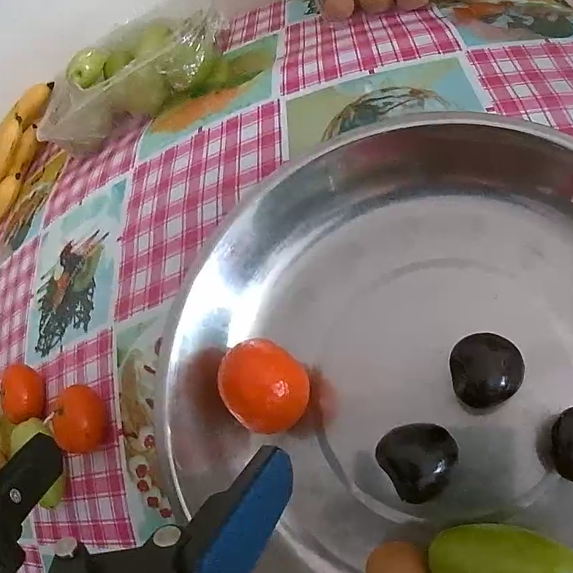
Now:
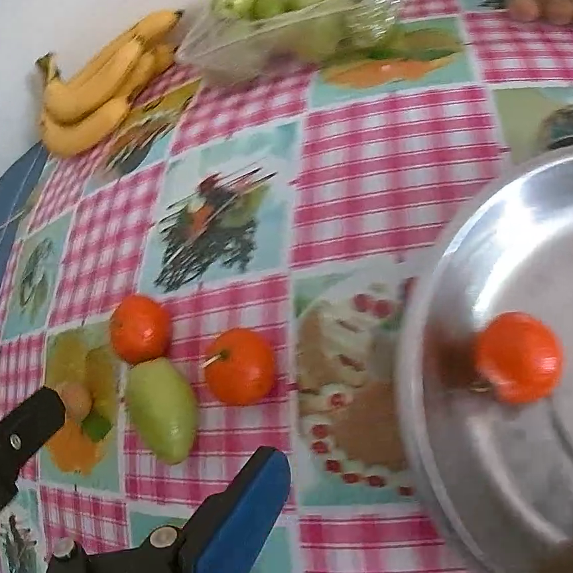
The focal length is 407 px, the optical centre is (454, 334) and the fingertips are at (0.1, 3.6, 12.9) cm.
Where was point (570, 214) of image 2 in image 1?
[336, 214]
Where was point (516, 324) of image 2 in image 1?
[244, 353]
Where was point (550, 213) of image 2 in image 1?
[311, 217]
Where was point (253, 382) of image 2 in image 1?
[83, 431]
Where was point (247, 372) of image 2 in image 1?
[79, 423]
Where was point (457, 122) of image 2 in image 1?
[250, 144]
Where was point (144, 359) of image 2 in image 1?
[22, 419]
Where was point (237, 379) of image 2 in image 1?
[73, 430]
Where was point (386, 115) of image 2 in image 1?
[192, 153]
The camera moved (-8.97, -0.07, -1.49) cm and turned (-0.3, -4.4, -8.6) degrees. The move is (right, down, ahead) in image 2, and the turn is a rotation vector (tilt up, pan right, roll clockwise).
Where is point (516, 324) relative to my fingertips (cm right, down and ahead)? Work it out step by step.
In image 1: (244, 353)
Lens distortion: too large to triangulate
Depth by eye ≈ 15.3 cm
Right of the camera = (x − centre x) × depth / focal length = (516 − 454) × 15.3 / 407 = 2.3 cm
Down from the camera = (y − centre y) × depth / focal length = (324 − 334) × 15.3 / 407 = -0.4 cm
Offset = (right, down, depth) − fingertips = (2.3, -0.4, 15.3) − (0.1, 3.6, 12.9) = (2.2, -4.0, 2.4) cm
If I closed now, would that point be between the fingertips? no
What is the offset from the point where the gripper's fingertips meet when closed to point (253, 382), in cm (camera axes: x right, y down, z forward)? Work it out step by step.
In image 1: (83, 431)
Lens distortion: too large to triangulate
Depth by eye ≈ 16.2 cm
Right of the camera ≈ -8.8 cm
Down from the camera ≈ 2.1 cm
Offset = (right, down, depth) − fingertips = (-8.8, 2.1, 16.2) − (0.1, 3.6, 12.9) = (-8.9, -1.5, 3.3) cm
If I closed now, would that point be between the fingertips? no
